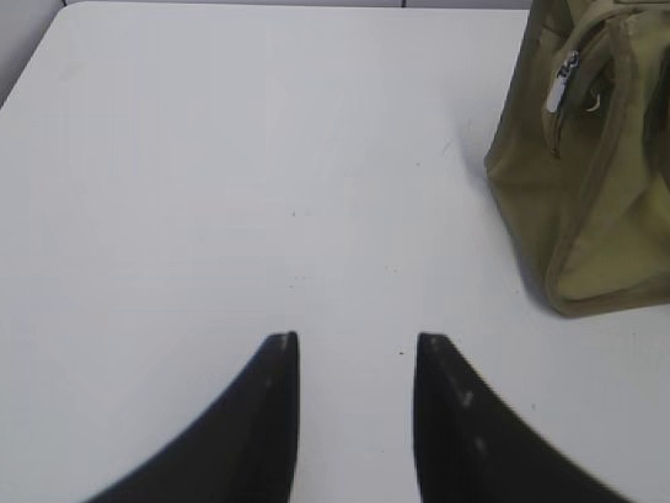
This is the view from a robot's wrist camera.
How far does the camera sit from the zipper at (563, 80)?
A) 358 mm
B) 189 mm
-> A
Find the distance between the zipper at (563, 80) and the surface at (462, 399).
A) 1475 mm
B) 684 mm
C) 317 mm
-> C
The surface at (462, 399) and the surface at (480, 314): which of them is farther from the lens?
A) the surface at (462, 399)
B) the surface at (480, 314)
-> B
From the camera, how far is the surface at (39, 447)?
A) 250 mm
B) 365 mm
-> B
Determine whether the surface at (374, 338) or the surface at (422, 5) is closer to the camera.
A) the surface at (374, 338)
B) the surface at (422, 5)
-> A
